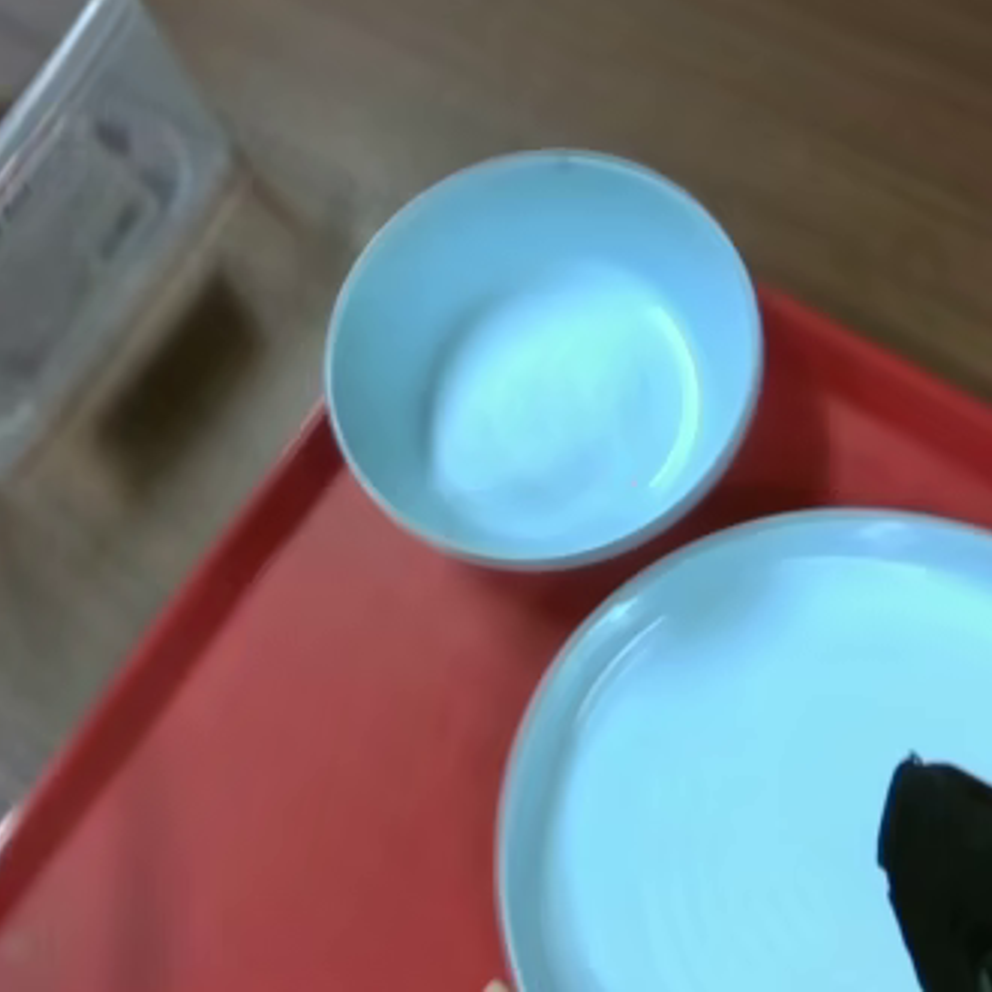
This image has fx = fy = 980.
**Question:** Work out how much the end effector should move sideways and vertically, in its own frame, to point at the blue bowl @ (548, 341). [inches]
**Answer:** You'd move 1.4 in to the right and 1.1 in down.

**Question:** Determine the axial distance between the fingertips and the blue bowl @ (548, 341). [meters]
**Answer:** Around 0.227 m forward.

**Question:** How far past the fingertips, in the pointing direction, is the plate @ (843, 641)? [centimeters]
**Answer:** Looks like 15.0 cm.

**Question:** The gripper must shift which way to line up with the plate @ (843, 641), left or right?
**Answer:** Confirmed: right.

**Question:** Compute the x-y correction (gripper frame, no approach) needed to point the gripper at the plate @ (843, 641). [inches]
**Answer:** In the gripper frame, pointing the fingers straight at the plate @ (843, 641) calls for a shift of 4.4 in to the right and 3.5 in down.

